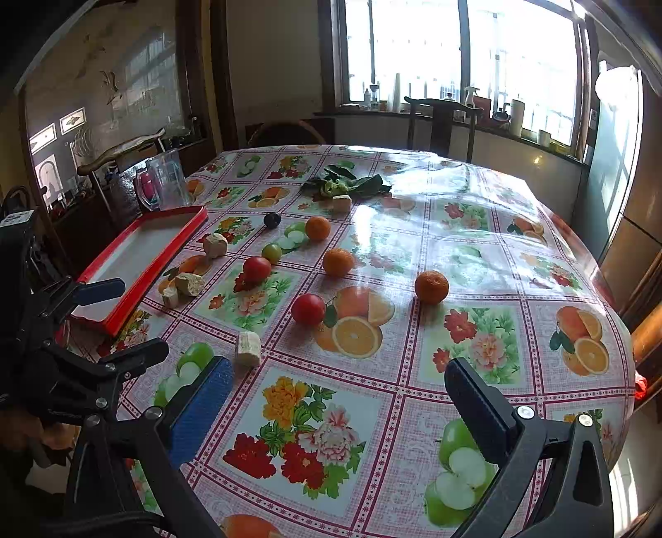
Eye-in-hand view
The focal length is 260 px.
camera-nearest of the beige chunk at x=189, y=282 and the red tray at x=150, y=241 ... the beige chunk
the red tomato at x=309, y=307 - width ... 3.3 cm
